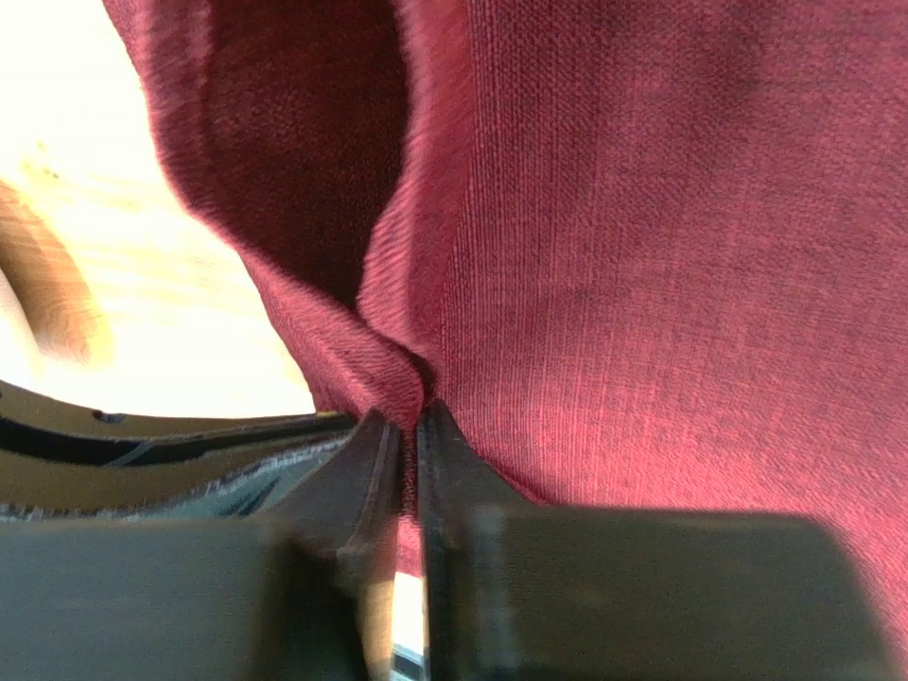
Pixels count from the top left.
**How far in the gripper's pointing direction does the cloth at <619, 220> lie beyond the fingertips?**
0.014 metres or so.

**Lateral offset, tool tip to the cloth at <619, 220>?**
My estimate is 0.043 metres to the right.

